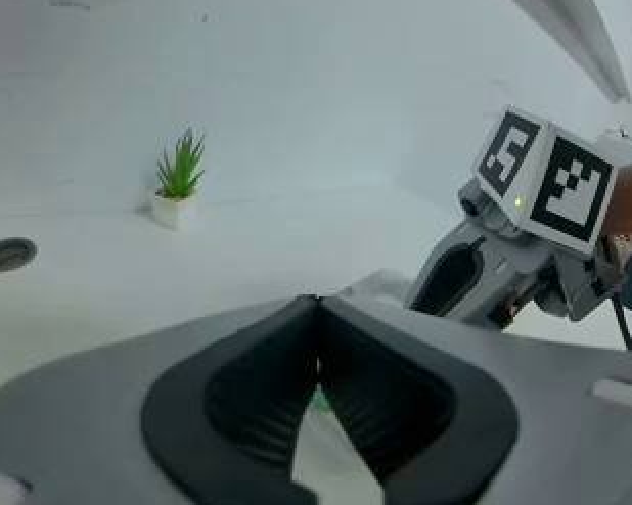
Q1. How far back from the lens is point (277, 189)?
A) 54 centimetres
B) 28 centimetres
A1. A

Q2. What's nearer the camera in this picture, point (95, 84) or point (526, 72)?
A) point (95, 84)
B) point (526, 72)
A2. A

Q3. does point (491, 60) exceed 43 centimetres in distance from the camera
A) Yes
B) No
A3. A

Q4. Compute the depth of point (148, 285) in camera coordinates.
A) 32 centimetres
B) 48 centimetres
C) 22 centimetres
D) 15 centimetres
A4. A

Q5. Which one's nearer, point (457, 138) or point (330, 180)?
A) point (330, 180)
B) point (457, 138)
A5. A

Q6. What distance separates point (330, 180) from point (526, 72)?
A) 44 centimetres
B) 22 centimetres
C) 91 centimetres
A6. C

Q7. How far from point (148, 285) is point (457, 138)?
A) 81 centimetres
B) 157 centimetres
A7. A

